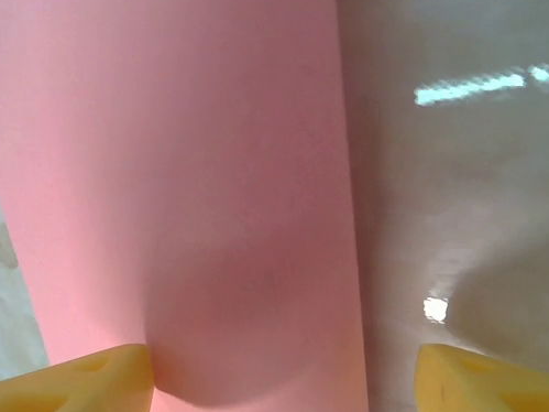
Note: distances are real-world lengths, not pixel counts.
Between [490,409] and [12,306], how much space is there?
10.43 inches

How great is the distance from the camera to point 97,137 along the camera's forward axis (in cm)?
9.3

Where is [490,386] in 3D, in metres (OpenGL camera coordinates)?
(0.035, -0.029, -0.070)

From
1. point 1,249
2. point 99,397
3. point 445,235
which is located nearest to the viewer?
point 99,397

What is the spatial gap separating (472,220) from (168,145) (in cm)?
6.3

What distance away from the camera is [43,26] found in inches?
3.57

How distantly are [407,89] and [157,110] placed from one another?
50 mm

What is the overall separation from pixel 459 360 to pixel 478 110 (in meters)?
0.047

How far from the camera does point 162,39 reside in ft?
0.267

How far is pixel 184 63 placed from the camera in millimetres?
81

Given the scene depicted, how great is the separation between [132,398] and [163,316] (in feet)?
0.060

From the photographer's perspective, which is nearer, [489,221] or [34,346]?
[489,221]

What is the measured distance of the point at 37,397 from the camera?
0.071 m

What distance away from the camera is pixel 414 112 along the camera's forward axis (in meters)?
0.087

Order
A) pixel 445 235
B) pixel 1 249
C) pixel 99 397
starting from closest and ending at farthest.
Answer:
pixel 99 397 < pixel 445 235 < pixel 1 249

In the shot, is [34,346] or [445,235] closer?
[445,235]

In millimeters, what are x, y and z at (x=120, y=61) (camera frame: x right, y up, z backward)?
(-30, 29, -85)

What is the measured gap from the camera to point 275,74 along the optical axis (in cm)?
7.8

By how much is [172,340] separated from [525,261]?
0.076 metres

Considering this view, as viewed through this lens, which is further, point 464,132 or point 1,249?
point 1,249

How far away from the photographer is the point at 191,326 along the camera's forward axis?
96 millimetres

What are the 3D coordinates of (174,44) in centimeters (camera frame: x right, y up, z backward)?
(-1.9, 3.0, -8.1)

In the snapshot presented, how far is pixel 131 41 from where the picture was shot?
84 millimetres
